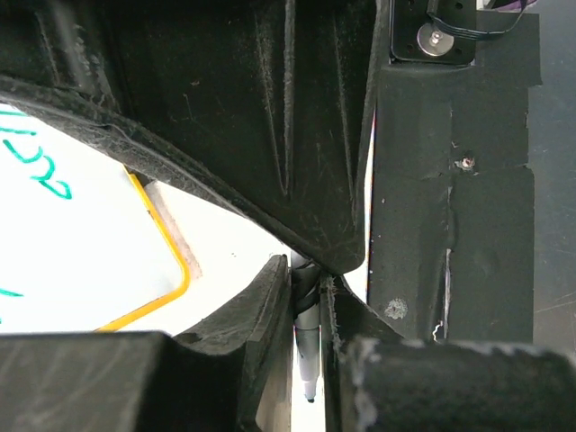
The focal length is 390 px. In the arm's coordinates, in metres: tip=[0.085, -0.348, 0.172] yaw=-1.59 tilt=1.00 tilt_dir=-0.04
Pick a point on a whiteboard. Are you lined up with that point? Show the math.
Whiteboard: pixel (58, 256)
Where the gripper would land if lowered vertically: (308, 264)
Gap right in the picture ≈ -0.142 m
Gap up in the picture ≈ 0.003 m
Picture right, in the arm's axes = (cos(yaw), sin(yaw)) = (cos(-1.59), sin(-1.59)) = (-0.019, -1.000)
Picture up, in the arm's axes = (-sin(yaw), cos(yaw)) = (1.000, -0.019)
Move = gap right · picture right + gap up · picture up = -0.142 · (-0.019, -1.000) + 0.003 · (1.000, -0.019) = (0.006, 0.142) m
Goal = tip + move = (0.085, -0.348) + (0.006, 0.142) = (0.091, -0.206) m
Distance to move = √(0.006² + 0.142²) = 0.142 m
Lined up (within 0.02 m)? 0.142 ≥ 0.02, so no
